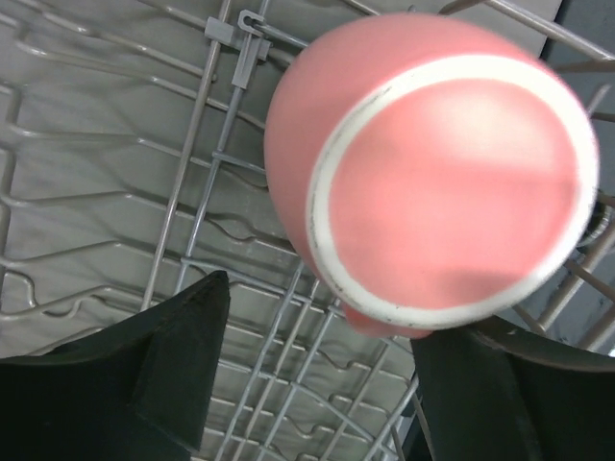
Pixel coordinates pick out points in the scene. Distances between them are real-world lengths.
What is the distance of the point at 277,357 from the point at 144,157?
13.6cm

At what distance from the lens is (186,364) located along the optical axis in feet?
0.34

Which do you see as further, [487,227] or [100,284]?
[100,284]

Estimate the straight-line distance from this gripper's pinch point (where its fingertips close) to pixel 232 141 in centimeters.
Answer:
7.7

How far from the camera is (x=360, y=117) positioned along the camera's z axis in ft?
0.22

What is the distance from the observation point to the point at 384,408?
9.78 inches

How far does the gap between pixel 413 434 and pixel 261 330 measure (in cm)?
13.7

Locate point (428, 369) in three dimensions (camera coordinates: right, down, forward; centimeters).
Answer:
(3.6, 4.3, 11.5)

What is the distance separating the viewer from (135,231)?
194mm

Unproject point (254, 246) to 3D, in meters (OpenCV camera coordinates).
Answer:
(-0.031, 0.008, 0.199)

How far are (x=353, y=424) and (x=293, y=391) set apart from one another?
0.05m

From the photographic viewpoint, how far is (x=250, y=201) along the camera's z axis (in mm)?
189

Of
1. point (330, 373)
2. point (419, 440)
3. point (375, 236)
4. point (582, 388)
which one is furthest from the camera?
point (419, 440)

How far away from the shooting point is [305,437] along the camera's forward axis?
0.25 m

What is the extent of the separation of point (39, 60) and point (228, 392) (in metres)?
0.20

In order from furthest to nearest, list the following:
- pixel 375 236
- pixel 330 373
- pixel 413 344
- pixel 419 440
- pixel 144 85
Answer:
1. pixel 419 440
2. pixel 330 373
3. pixel 144 85
4. pixel 413 344
5. pixel 375 236

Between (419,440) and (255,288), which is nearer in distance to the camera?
(255,288)

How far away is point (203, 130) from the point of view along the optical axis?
17.4 cm

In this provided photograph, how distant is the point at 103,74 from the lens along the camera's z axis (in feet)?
0.54

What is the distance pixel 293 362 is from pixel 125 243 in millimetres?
119

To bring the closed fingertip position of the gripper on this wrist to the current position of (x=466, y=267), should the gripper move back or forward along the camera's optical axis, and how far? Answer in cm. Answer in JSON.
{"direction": "back", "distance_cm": 6.8}

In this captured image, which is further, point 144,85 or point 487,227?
point 144,85

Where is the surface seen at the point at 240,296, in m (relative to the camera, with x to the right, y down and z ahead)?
(-0.040, 0.036, 0.211)

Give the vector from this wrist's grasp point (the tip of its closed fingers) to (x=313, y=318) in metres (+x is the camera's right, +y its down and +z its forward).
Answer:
(0.000, 0.031, 0.068)

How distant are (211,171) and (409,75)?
0.13m

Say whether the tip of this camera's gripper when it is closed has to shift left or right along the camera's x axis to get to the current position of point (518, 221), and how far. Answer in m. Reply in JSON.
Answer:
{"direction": "right", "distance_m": 0.042}

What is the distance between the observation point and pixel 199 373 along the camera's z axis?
0.11 m
